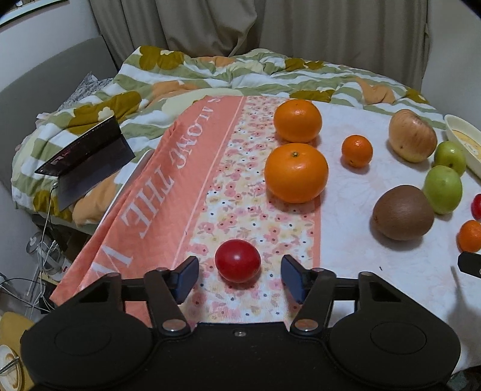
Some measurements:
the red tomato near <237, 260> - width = 0.032 m
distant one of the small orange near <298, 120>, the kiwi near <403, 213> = the small orange
